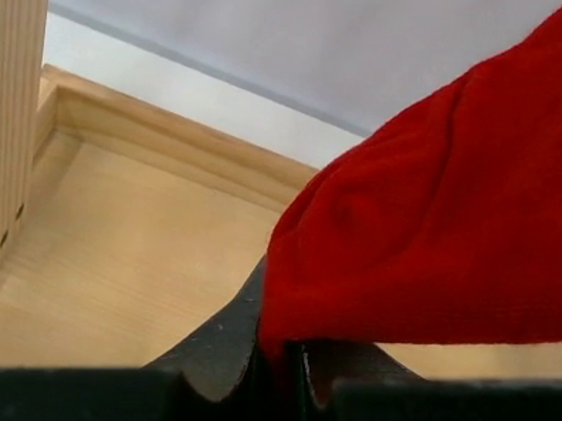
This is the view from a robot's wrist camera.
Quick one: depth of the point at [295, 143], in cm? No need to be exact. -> 52 centimetres
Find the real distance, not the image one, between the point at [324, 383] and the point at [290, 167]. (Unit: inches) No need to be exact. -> 14 inches
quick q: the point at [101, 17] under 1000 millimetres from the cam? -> Yes
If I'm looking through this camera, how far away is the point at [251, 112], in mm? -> 522 millimetres
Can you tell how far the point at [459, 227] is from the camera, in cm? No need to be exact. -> 9 centimetres
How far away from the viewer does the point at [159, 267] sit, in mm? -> 384 millimetres
